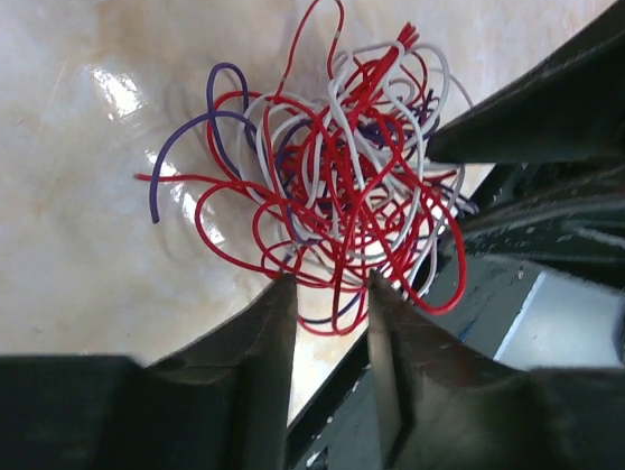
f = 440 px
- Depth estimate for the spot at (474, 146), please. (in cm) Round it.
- About 16 cm from the camera.
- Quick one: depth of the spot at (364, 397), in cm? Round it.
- 25 cm or so.
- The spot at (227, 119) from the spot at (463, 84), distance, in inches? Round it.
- I get 7 in.
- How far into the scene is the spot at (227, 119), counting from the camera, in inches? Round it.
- It's 7 in away.
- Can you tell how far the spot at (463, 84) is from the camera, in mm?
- Approximately 274 mm.
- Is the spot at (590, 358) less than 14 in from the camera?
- No
